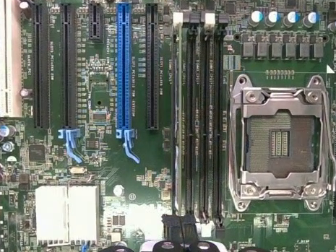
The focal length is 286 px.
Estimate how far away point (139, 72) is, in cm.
21.2
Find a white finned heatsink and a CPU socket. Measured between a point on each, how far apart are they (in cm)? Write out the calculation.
White finned heatsink: pixel (67, 213), depth ≈ 20.7 cm
CPU socket: pixel (278, 143), depth ≈ 21.2 cm
Offset in the image plane ≈ 16.4 cm
Depth offset = 21.2 − 20.7 = 0.5 cm
Straight-line distance = √(offset in the image plane² + depth offset²) = √(16.4² + 0.5²) = 16.4 cm
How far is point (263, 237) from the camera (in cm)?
21.8
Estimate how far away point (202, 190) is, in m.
0.214
